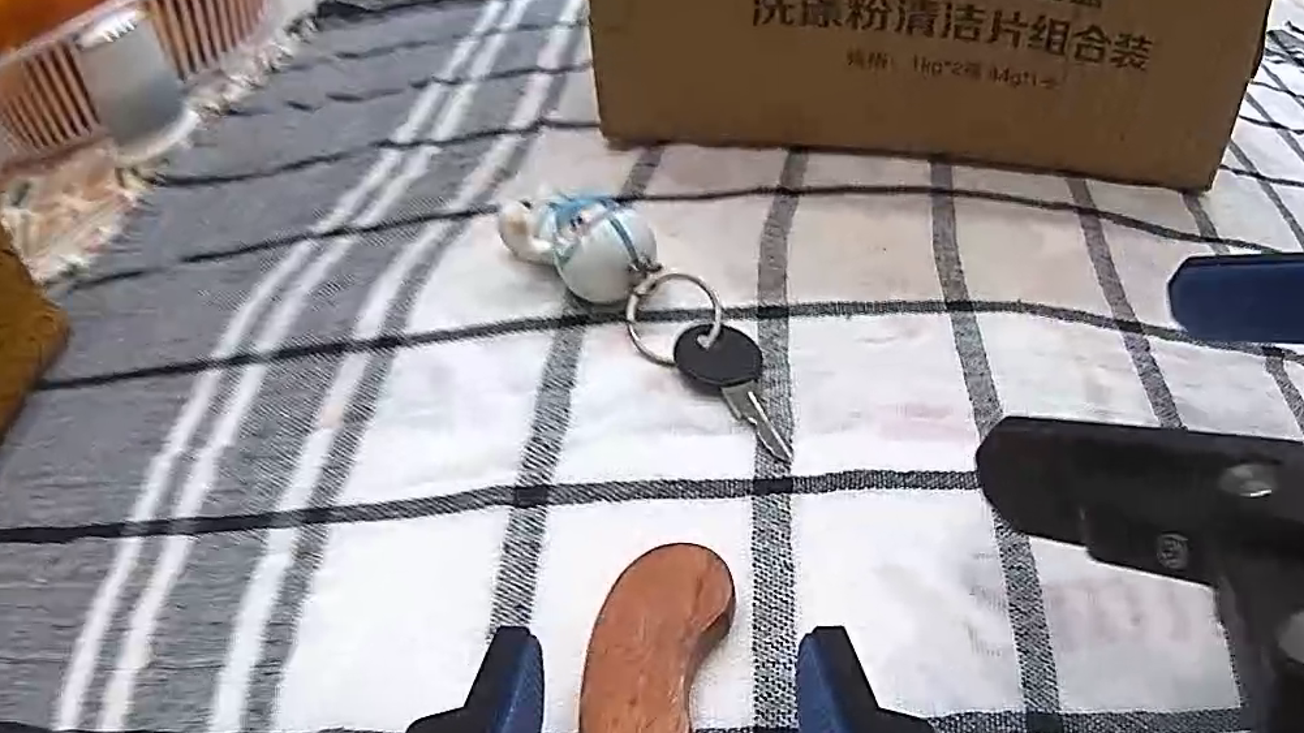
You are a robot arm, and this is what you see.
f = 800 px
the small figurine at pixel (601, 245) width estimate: 0.023 metres
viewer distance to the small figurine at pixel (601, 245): 0.198 metres
